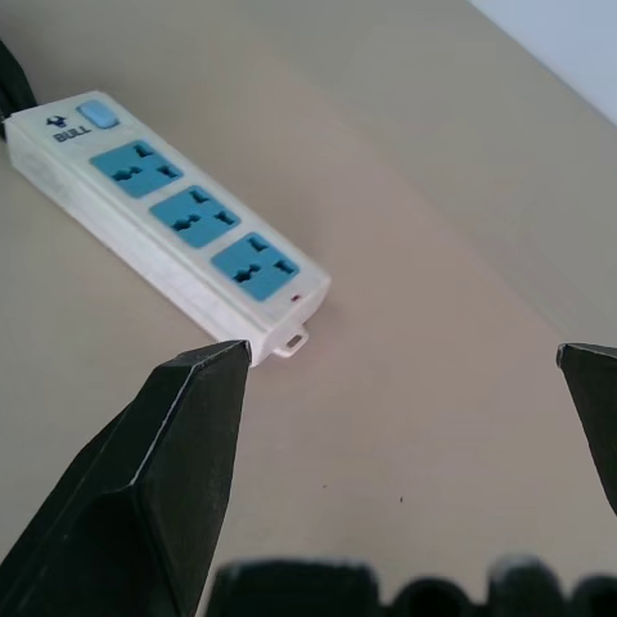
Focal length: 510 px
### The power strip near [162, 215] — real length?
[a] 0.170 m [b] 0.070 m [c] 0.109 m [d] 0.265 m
a

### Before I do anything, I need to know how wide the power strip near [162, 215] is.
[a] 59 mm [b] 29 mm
a

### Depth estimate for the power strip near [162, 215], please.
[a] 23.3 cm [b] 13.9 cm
a

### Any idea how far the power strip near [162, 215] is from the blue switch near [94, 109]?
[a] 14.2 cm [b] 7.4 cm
b

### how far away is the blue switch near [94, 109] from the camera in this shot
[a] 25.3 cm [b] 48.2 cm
a

